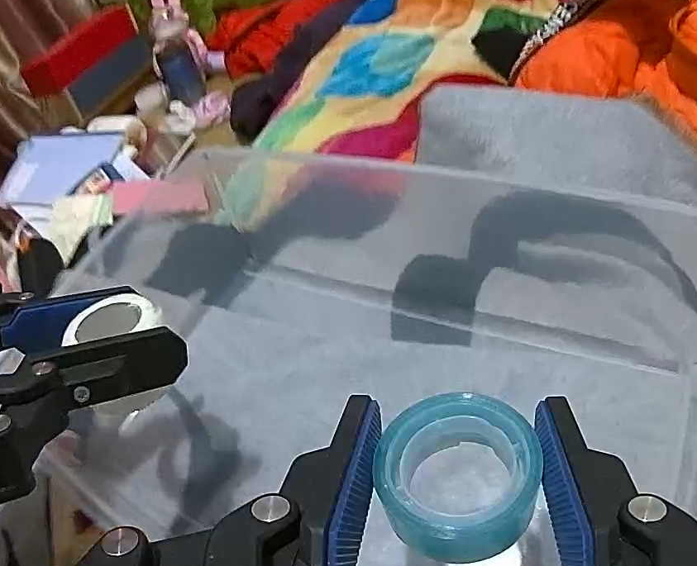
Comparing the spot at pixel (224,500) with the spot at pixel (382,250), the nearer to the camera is the spot at pixel (224,500).
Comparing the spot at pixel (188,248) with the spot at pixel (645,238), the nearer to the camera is the spot at pixel (645,238).
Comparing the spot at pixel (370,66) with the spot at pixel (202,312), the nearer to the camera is the spot at pixel (202,312).
